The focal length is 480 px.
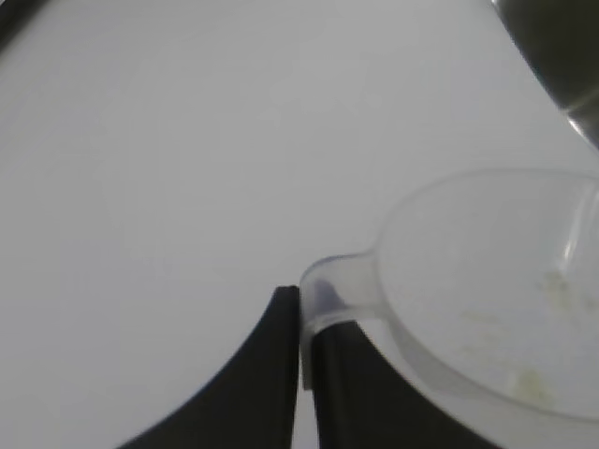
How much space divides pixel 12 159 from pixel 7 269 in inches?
4.14

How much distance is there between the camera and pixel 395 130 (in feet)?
1.422

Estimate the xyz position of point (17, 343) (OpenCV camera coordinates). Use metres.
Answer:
(-0.256, 0.117, 0.432)

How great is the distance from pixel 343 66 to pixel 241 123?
109 mm

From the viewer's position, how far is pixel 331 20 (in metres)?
0.464

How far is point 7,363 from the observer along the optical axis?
1.409ft

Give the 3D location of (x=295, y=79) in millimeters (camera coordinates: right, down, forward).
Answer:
(-10, -124, 455)

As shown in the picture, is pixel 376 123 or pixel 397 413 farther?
pixel 376 123

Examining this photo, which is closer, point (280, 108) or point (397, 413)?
point (397, 413)

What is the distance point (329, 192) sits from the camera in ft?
1.408

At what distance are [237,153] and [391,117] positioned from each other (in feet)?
0.474

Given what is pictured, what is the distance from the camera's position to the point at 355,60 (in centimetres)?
45.3

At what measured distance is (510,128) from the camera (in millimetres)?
418

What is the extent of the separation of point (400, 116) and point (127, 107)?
0.844 ft

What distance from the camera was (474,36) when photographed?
17.48 inches

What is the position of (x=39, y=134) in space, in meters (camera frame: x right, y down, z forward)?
(-0.255, -0.075, 0.468)

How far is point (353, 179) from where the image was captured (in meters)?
0.429

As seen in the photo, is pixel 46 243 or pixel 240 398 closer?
pixel 240 398

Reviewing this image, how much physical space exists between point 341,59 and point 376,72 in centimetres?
3.6

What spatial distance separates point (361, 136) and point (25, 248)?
0.325 meters

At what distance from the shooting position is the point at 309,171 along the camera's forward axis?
1.428 feet
